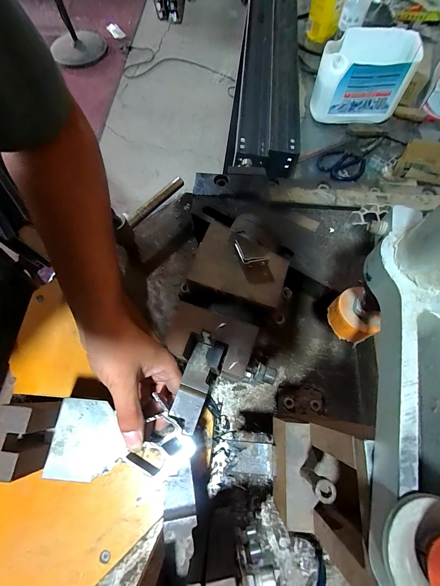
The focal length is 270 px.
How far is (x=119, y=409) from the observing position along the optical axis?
0.252m

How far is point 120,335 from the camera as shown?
0.901ft

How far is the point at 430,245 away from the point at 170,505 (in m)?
0.287

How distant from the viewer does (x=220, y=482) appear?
0.309 meters

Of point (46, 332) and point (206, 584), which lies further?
point (46, 332)

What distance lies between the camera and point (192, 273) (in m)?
0.298

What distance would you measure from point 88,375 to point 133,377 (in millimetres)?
125

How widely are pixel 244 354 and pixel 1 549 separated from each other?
0.346 meters

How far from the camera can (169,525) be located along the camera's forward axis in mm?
235

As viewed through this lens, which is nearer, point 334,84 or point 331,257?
point 331,257

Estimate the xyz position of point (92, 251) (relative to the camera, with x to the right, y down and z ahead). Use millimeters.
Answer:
(-132, -43, 275)

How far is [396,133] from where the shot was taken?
2.361 feet

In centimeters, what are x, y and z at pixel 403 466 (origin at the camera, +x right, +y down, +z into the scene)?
(7.6, 7.2, 11.1)

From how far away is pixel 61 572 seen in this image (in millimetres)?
280

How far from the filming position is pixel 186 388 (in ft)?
0.905

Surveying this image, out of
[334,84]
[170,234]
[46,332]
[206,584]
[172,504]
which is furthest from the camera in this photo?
[334,84]

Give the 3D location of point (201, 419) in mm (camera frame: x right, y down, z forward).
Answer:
(-23, 156, 329)

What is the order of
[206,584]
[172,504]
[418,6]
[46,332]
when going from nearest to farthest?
1. [206,584]
2. [172,504]
3. [46,332]
4. [418,6]

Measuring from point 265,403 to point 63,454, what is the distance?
0.737ft

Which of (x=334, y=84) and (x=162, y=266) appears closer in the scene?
(x=162, y=266)

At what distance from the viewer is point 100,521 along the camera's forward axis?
0.967 feet

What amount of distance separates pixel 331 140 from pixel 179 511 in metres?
0.831

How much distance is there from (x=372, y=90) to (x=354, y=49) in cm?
11.9
